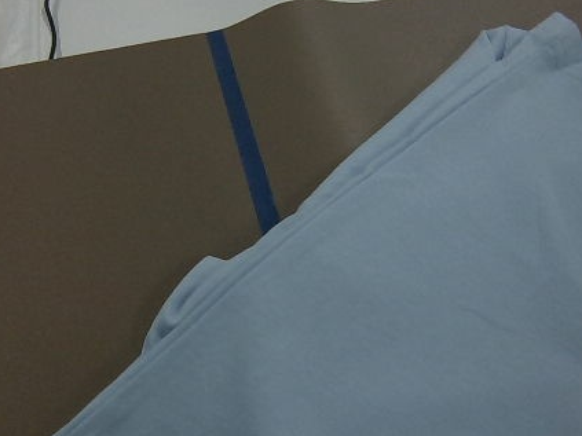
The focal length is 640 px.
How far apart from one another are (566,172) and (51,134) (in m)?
0.261

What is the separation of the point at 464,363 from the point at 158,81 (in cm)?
21.3

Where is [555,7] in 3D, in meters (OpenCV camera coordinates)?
(0.158, -0.126, 0.388)

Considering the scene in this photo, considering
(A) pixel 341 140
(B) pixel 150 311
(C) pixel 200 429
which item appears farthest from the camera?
(A) pixel 341 140

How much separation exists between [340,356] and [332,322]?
0.60 inches

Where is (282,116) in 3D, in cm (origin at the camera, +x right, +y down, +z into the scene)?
(-0.4, -5.4, 33.7)

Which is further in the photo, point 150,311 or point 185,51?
point 185,51

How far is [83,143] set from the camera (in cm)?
32.5

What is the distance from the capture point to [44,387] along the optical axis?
258mm

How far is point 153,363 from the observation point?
26.4 cm

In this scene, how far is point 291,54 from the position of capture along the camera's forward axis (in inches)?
14.18

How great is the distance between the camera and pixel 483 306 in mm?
282

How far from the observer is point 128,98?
0.343 meters

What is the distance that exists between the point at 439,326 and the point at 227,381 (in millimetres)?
92

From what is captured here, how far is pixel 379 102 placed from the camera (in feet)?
1.130

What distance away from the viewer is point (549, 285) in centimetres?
28.8

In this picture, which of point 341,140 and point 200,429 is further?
point 341,140

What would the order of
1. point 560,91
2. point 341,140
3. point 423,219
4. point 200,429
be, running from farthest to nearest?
point 560,91 → point 341,140 → point 423,219 → point 200,429

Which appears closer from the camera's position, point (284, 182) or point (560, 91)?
point (284, 182)

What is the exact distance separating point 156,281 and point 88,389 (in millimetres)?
54

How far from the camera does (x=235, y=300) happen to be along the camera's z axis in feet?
0.918

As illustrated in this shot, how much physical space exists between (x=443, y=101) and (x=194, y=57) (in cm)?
14.0

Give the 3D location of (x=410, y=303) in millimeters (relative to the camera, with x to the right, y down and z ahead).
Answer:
(51, 37, 281)
